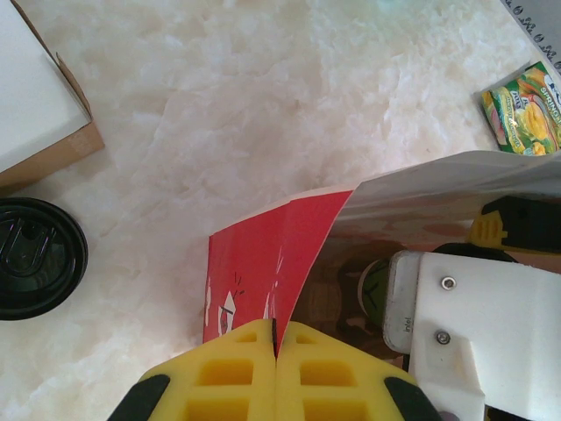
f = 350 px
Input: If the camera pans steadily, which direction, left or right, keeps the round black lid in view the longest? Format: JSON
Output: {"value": "left"}
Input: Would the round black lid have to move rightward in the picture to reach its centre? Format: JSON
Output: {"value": "yes"}
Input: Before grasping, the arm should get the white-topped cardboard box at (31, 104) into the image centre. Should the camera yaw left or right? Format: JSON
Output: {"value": "left"}
